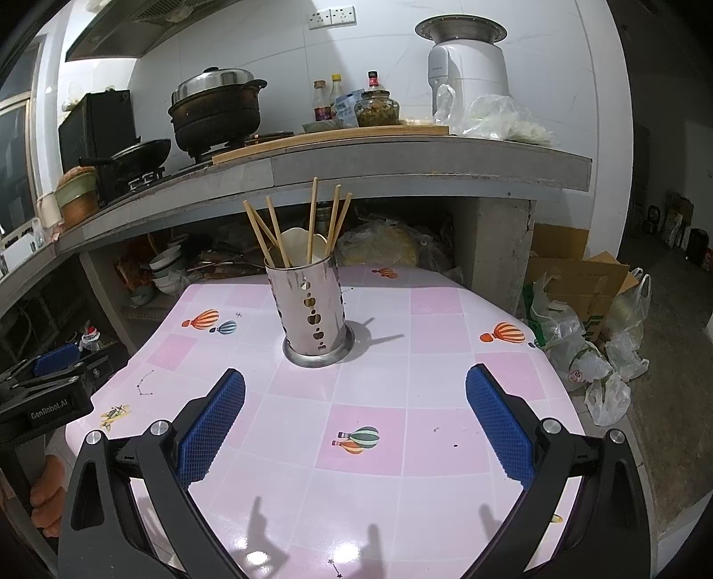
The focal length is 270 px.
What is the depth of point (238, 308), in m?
0.56
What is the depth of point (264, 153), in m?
0.43
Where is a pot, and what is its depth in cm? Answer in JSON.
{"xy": [223, 113], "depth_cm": 55.5}
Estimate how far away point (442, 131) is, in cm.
38.9
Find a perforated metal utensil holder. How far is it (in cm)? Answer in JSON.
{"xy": [308, 294], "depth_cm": 35.2}
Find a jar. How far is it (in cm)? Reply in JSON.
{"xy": [374, 109], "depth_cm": 63.1}
